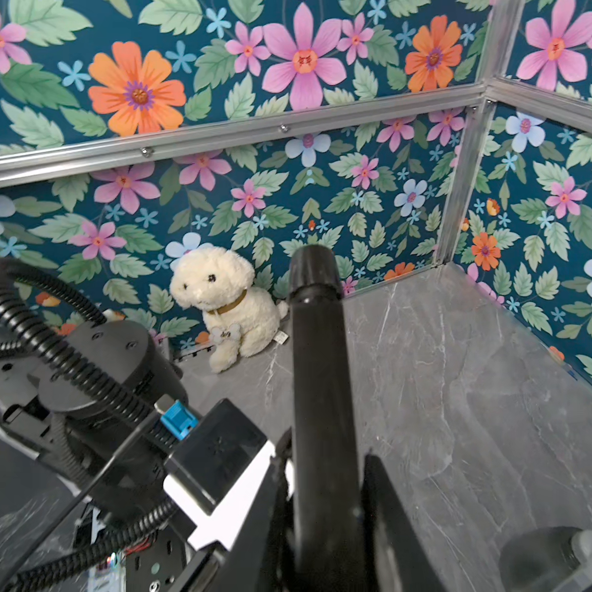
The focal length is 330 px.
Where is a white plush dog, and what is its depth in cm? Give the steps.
Pixel: (212, 283)
Endpoints: (201, 247), (257, 352)
Size in pixels = sqrt((257 - 201)^2 + (352 - 247)^2) = 119 px
True size ≈ 22.4 cm
Distance = focal length * true size / size in pixels = 330 * 22.4 / 119 = 62.1 cm
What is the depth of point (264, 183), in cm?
61.4
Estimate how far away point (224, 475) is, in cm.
12.2
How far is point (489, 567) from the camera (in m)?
0.437
